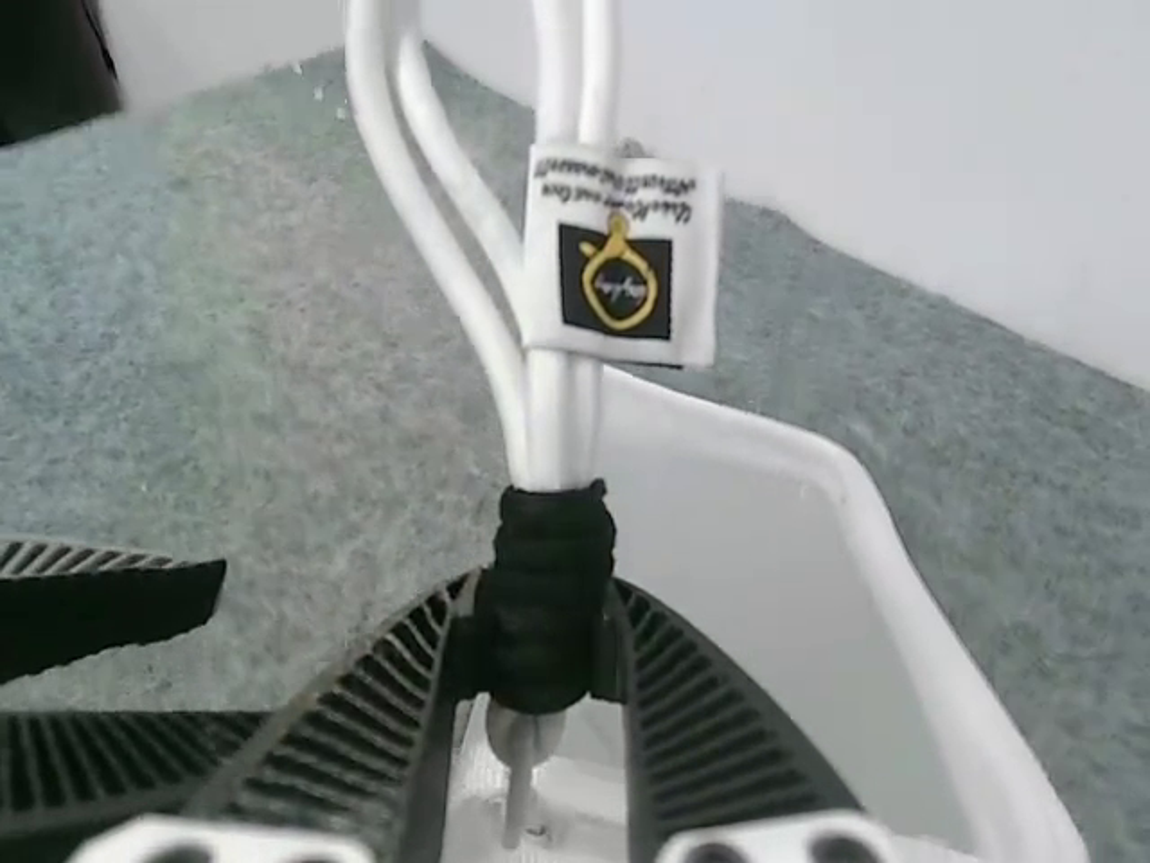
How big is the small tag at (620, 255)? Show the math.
Actual size ≈ 2.8 cm
Endpoints: (615, 361), (626, 159)
Size in the image = √((626 − 615)² + (361 − 159)²) = 202 px
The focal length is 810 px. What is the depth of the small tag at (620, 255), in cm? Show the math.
Depth = focal length × actual size ÷ size in the image = 810 × 2.8 ÷ 202 = 11.2 cm
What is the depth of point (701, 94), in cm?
45.1
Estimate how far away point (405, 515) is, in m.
0.295
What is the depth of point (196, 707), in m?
0.245
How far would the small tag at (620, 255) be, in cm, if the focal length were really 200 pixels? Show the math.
Depth = focal length × actual size ÷ size in the image = 200 × 2.8 ÷ 202 = 2.8 cm
